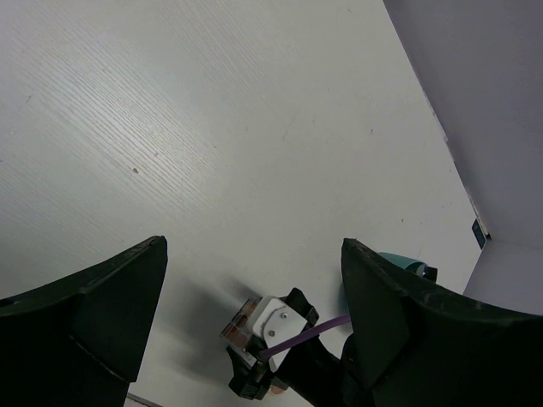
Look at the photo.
Along the camera's viewing axis, the spot at 57,284 is 8.8 centimeters out.
Between the spot at 119,307 and the spot at 148,34, the lens is nearest to the spot at 119,307.
In the comparison between the spot at 396,137 and the spot at 373,370, the closer to the camera is the spot at 373,370.
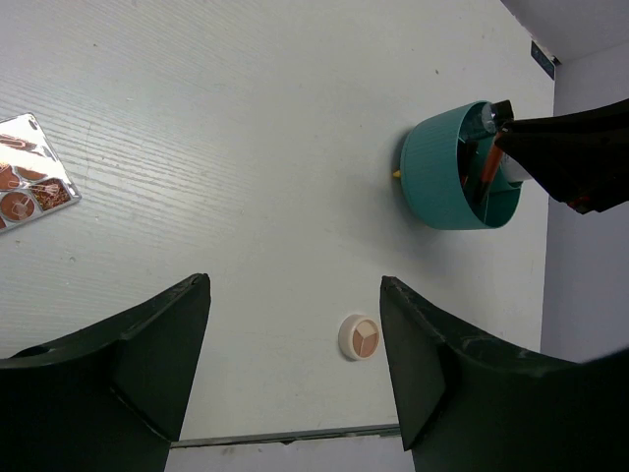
Along the camera's viewing axis, the spot at 300,207 is 39.9 centimeters out.
Between the spot at 167,190 and the spot at 133,349, the lens is nearest to the spot at 133,349.
In the comparison between the spot at 393,325 and the spot at 237,446, the closer to the camera is the spot at 393,325.
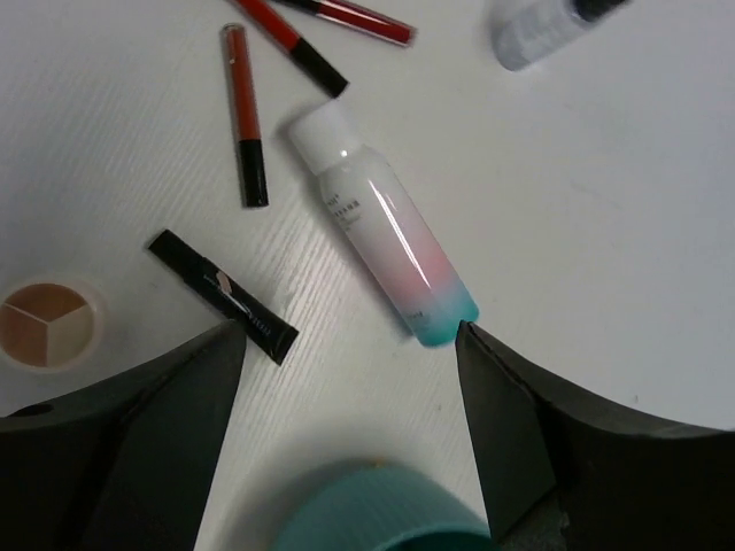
Along the camera's viewing axis, the spot at 449,172 is 31.8 centimeters out.
Between the spot at 302,361 and the spot at 708,137, the lens is nearest to the spot at 302,361.
In the comparison between the spot at 535,134 and the spot at 56,23, the closer to the camera is the spot at 56,23.
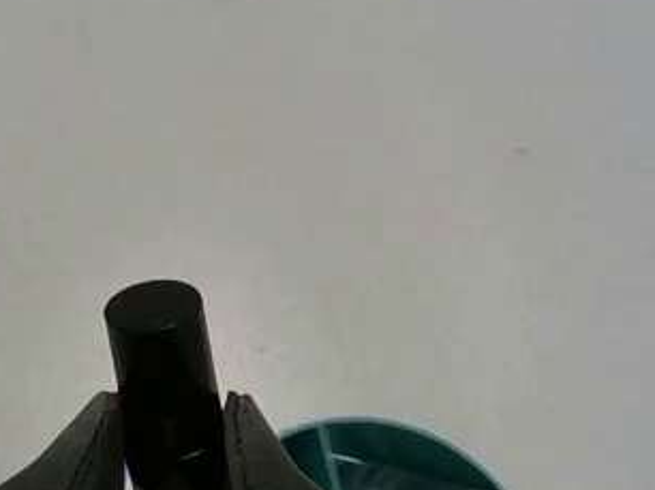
Along the camera's viewing axis, the spot at 292,433 is 31.0 centimeters out.
